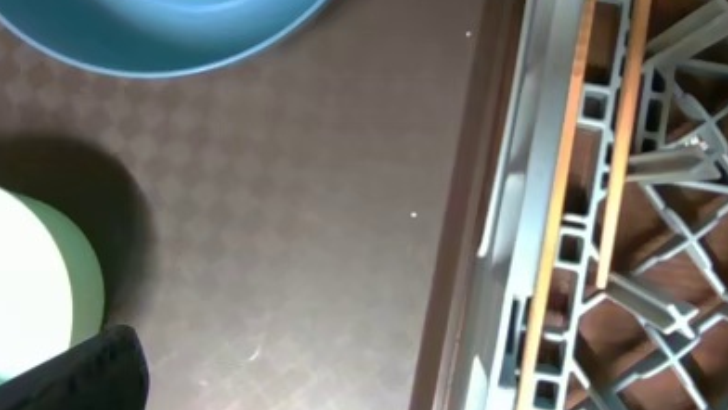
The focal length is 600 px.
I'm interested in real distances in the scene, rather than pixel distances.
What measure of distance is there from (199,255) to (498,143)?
0.509ft

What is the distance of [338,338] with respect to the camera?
299 millimetres

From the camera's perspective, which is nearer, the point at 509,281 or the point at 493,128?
the point at 509,281

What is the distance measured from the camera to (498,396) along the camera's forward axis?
0.631 feet

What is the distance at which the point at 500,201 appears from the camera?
240 mm

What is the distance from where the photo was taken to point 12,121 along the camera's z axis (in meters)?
0.32

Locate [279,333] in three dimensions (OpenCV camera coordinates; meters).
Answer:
(-0.039, 0.061, 0.303)

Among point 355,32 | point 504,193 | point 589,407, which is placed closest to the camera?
point 504,193

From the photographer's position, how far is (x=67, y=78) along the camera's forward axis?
1.038 feet

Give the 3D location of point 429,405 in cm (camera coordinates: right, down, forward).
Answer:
(3.2, 9.4, 29.1)

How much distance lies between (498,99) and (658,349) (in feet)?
0.45

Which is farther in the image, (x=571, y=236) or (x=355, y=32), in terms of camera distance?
(x=355, y=32)

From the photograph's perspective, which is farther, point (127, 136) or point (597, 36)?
point (127, 136)

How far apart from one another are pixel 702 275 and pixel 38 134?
0.33 m

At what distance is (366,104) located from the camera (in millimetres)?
295

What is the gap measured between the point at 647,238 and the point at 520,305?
117 millimetres

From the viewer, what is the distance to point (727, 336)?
27.3 cm

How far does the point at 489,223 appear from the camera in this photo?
261 millimetres

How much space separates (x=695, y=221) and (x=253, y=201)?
210 millimetres

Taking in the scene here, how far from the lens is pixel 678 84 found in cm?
26.6

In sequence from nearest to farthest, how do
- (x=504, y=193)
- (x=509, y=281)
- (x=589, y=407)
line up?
(x=509, y=281) < (x=504, y=193) < (x=589, y=407)

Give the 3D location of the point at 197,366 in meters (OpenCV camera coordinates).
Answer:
(-0.079, 0.078, 0.309)

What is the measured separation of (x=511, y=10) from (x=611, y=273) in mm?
133
